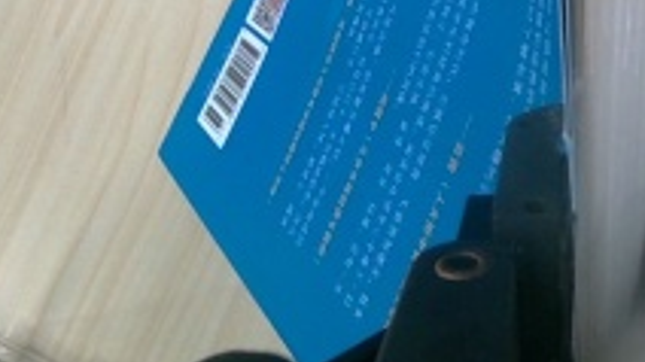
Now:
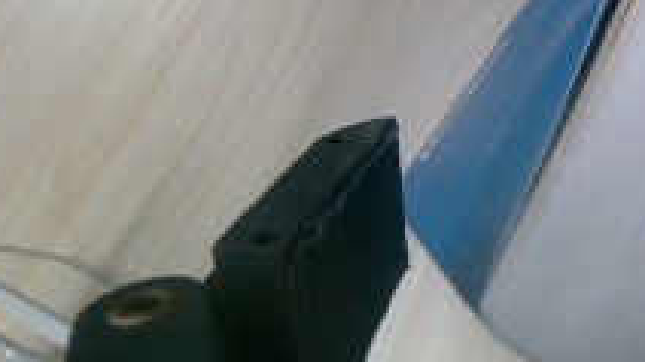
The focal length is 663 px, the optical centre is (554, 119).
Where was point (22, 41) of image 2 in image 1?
out of view
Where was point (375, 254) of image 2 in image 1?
on the gripper
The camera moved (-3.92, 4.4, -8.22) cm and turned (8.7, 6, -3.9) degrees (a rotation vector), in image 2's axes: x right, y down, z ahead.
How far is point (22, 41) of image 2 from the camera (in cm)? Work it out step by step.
In image 1: out of view, so can't triangulate
Estimated depth ≈ 36.0 cm
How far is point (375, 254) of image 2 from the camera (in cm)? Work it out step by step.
In image 1: it moves with the camera, so can't triangulate
Estimated depth ≈ 9.0 cm
